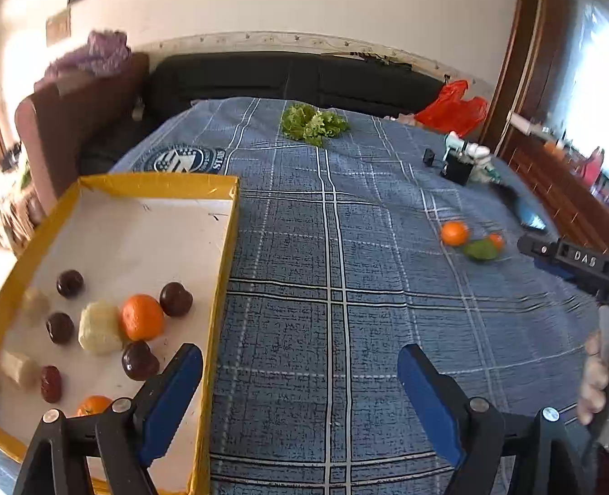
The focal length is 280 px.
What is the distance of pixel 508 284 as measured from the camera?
0.983 ft

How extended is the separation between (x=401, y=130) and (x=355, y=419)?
26.11 inches

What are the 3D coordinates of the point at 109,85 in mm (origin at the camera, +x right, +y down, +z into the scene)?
(-1020, -888, 1025)

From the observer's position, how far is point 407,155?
1.769 feet

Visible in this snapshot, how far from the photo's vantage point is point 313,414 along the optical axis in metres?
0.17

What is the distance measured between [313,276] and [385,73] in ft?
5.06

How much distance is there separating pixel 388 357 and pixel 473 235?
249 millimetres

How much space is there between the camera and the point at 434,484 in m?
0.13

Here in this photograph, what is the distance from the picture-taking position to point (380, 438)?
0.16 m

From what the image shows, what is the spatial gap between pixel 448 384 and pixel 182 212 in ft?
1.05

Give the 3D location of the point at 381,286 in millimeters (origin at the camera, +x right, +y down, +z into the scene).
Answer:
(78, 38, 274)

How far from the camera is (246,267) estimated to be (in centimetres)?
27.1

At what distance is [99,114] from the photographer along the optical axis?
1.04 meters

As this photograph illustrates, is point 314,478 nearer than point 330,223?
Yes

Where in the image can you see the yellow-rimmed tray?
(222,255)

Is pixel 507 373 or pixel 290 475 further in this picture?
pixel 507 373

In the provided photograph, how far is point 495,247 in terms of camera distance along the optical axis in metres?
0.30

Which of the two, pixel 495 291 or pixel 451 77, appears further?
pixel 451 77
